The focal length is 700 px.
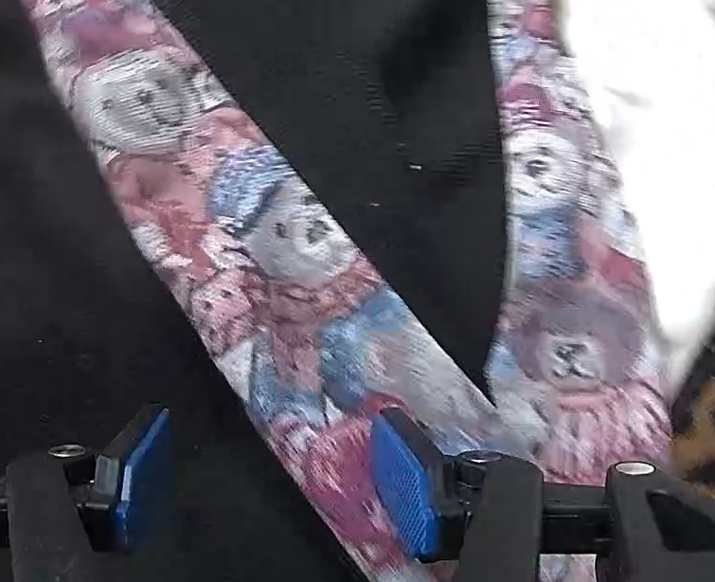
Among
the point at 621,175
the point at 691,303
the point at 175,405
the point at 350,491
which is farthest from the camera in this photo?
the point at 621,175

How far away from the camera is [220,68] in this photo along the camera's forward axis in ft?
0.723

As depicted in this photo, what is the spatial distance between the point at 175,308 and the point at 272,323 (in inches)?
1.52

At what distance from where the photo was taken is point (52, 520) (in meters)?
0.072

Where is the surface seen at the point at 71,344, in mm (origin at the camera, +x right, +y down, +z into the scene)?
(-81, 16, 189)

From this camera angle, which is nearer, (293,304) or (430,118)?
(293,304)

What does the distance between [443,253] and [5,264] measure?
13.4 cm

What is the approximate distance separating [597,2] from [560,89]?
0.275 feet

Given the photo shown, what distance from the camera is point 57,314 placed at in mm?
192

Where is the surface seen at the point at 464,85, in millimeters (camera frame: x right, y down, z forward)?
(41, -77, 257)

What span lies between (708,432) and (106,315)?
0.181 meters

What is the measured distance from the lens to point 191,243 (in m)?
0.181

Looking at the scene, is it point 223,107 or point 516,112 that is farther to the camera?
point 516,112

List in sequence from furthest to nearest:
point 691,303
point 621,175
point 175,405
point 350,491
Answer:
1. point 621,175
2. point 691,303
3. point 175,405
4. point 350,491

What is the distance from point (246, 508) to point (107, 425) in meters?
0.044

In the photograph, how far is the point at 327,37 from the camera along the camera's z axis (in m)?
0.249

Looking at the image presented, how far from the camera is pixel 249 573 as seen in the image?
0.169 meters

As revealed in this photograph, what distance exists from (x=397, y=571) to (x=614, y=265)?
0.119 metres

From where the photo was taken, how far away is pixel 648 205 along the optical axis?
0.810 ft

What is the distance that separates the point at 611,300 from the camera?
21.3cm

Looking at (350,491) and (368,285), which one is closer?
(350,491)

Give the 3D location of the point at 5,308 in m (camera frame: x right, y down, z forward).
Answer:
(-0.103, 0.006, 0.188)

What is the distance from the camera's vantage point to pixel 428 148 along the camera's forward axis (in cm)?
23.8
